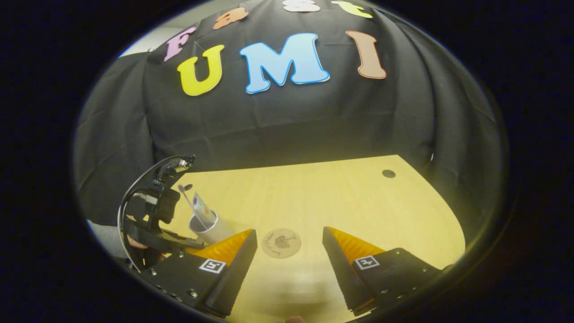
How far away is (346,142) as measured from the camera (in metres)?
0.583

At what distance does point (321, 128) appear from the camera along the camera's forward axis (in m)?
0.568

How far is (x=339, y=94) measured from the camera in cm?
48.0

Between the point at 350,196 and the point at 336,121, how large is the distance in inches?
13.73

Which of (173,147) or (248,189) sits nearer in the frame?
(248,189)

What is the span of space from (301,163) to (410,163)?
1.992ft

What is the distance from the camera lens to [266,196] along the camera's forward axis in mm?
437

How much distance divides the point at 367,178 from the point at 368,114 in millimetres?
310

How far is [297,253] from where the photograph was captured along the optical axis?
0.249 meters

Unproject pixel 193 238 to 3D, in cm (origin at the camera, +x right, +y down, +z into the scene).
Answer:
(-26.3, 23.3, 29.1)

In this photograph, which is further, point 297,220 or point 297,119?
point 297,119

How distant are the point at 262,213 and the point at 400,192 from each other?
0.425 metres

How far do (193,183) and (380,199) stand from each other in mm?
734

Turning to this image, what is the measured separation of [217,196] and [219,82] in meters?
0.582

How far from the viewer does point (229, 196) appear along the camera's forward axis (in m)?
0.453

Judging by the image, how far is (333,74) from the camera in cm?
43.6

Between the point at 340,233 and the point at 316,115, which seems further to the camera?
the point at 316,115

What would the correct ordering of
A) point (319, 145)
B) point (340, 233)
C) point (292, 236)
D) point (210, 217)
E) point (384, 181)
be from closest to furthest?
point (340, 233) → point (210, 217) → point (292, 236) → point (384, 181) → point (319, 145)

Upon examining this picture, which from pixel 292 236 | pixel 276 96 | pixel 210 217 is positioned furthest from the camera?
pixel 276 96

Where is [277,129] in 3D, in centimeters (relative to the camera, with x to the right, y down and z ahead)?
(-4.4, -17.8, 60.5)

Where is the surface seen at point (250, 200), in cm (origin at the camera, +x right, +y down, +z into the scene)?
(-11.4, 12.4, 42.5)

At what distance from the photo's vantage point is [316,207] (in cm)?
36.7

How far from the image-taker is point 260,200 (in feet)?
1.382
